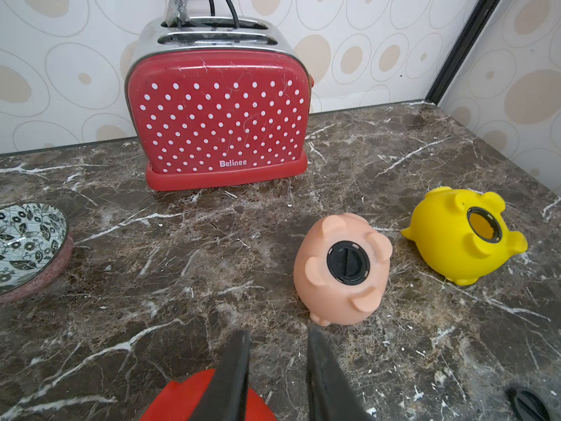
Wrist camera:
Give me the direct distance from pixel 322,300 to pixel 495,301. (Unit: cm) Tell me briefly. 28 cm or so.
For this image, determine the depth of pixel 293,61. (Unit: cm) Answer in a sentence. I'd say 31 cm.
Is pixel 543,309 more distant from the camera than 18 cm? Yes or no? Yes
What depth does the camera see pixel 21,47 at, in cm? Tell me briefly. About 36 cm.
Judging from the image, how far is pixel 408,293 from pixel 293,61, in cm? Tell me briefly. ~33 cm
What is the distance between the camera and pixel 29,42, in cm? Answer in a sentence. It's roughly 36 cm from the lens.
Could you tell me how far apart pixel 543,309 and pixel 29,42 really are, in cm? Tell me briefly. ~84 cm
I'd like the distance from the camera to pixel 408,293. (Unit: cm) Tell me briefly. 33 cm, roughly.
